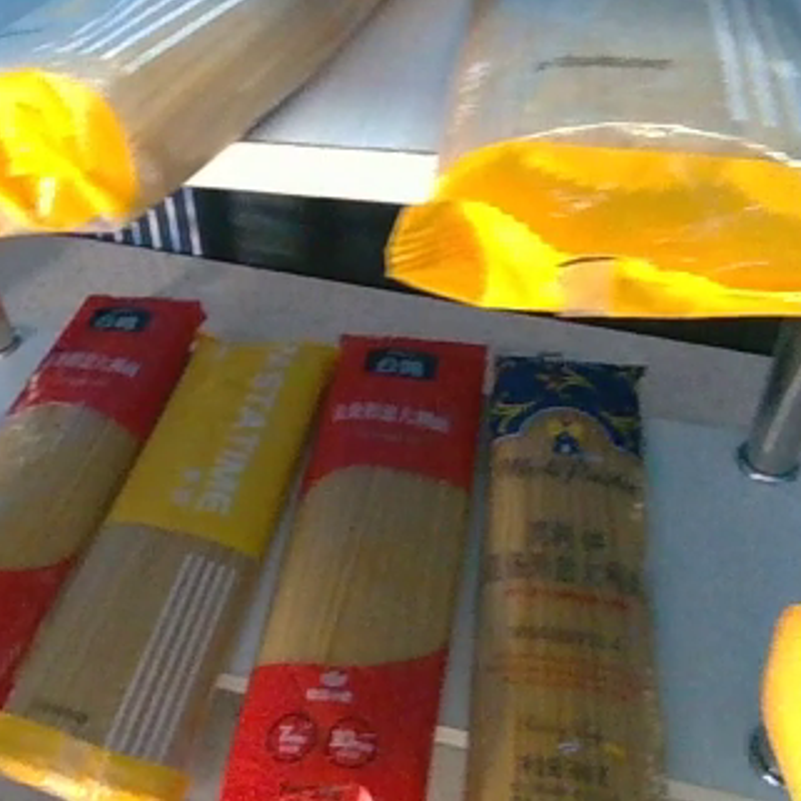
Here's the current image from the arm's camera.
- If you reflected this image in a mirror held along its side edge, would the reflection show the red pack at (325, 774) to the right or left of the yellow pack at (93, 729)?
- Left.
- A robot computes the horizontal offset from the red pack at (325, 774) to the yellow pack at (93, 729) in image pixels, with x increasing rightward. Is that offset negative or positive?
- Negative.
